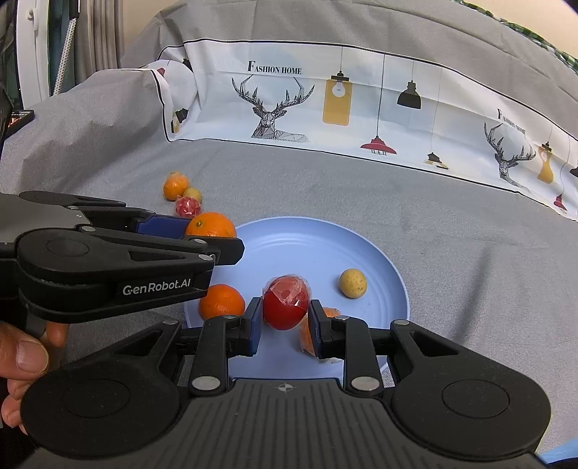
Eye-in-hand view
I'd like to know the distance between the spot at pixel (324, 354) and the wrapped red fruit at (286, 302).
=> 44 millimetres
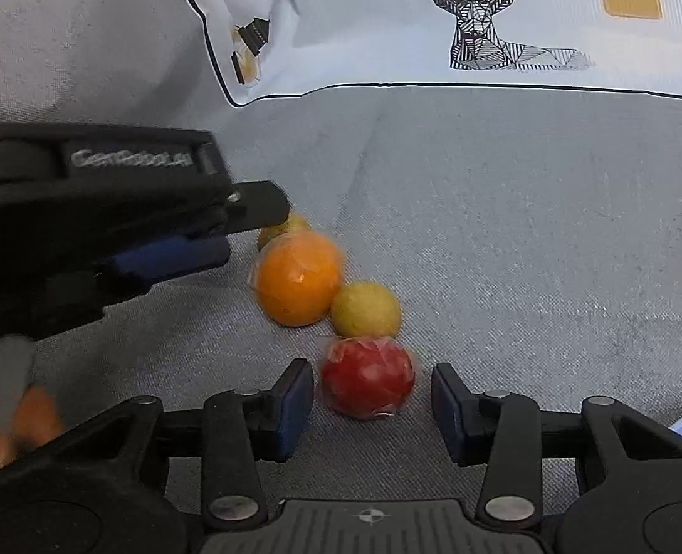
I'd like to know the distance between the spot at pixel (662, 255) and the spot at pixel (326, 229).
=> 171 millimetres
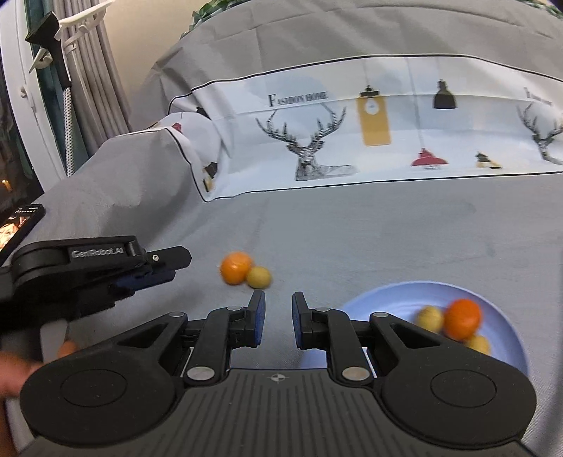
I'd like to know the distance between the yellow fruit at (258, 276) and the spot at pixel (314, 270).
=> 67 millimetres
